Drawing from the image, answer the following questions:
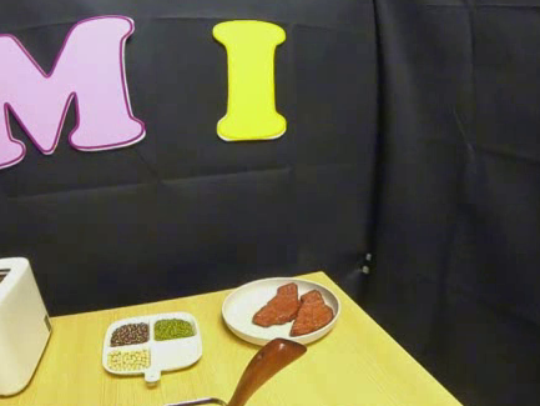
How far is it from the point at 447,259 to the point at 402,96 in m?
0.443

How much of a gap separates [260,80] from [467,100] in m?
0.450

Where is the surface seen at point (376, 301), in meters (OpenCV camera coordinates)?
(0.299, 0.300, 1.044)

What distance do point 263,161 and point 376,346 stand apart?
50.0cm

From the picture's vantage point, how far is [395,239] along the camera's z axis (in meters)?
0.977

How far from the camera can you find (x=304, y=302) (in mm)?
663

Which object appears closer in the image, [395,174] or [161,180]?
[161,180]

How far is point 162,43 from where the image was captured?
72.2cm

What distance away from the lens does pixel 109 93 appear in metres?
0.703

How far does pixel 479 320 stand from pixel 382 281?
310mm

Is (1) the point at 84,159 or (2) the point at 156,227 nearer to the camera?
(1) the point at 84,159

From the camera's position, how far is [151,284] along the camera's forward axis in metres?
0.823

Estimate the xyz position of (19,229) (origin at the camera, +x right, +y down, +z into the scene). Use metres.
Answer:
(-0.497, 0.049, 0.680)

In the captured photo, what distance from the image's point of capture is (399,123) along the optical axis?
3.031 ft

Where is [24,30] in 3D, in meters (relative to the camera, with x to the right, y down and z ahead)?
(-0.454, -0.399, 0.596)

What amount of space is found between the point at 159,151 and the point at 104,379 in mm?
497

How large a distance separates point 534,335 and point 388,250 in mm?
456

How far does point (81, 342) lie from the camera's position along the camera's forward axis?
0.575m

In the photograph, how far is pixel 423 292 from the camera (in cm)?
90.9

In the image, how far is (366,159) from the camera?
986mm
